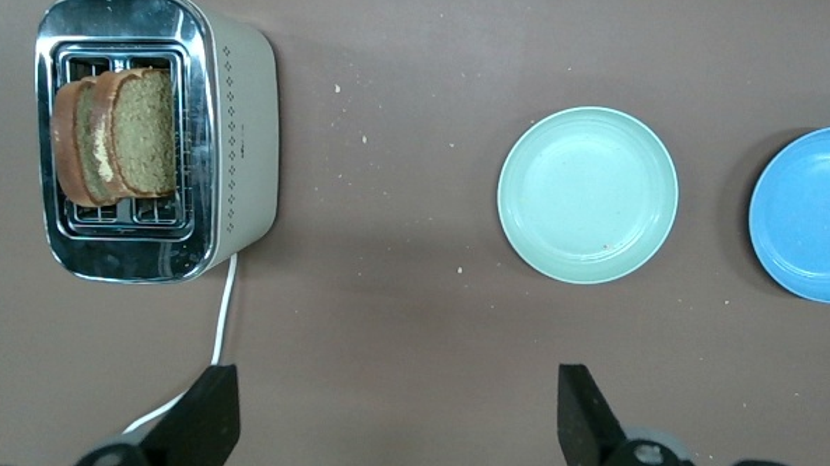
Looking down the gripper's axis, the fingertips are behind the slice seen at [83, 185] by 26 cm.
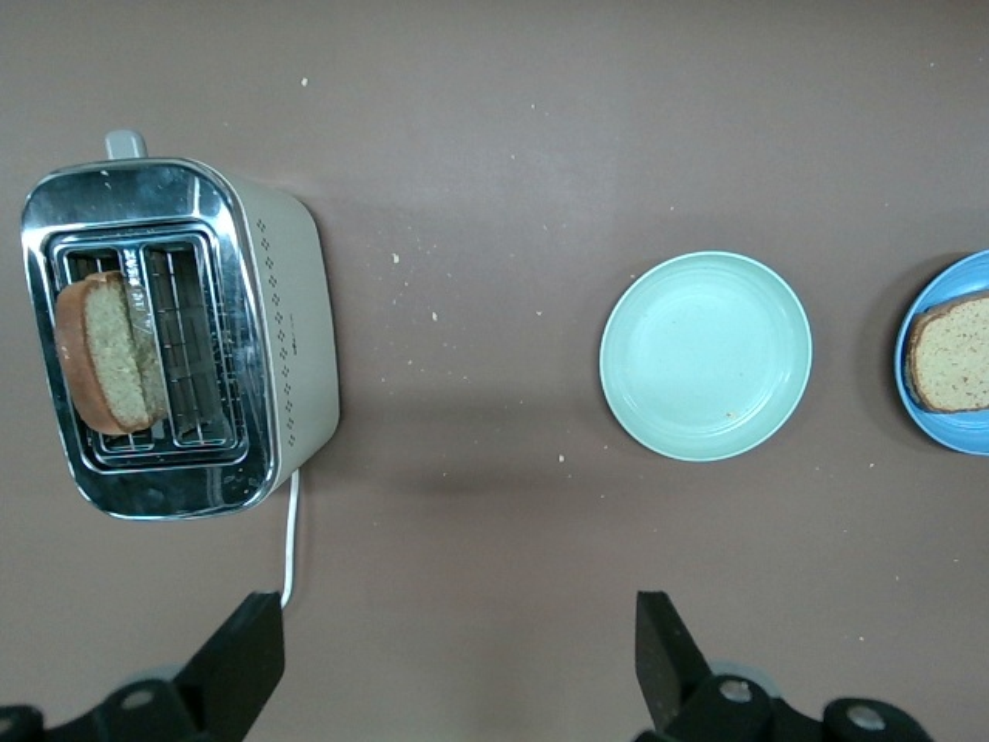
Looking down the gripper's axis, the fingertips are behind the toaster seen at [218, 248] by 24 cm.
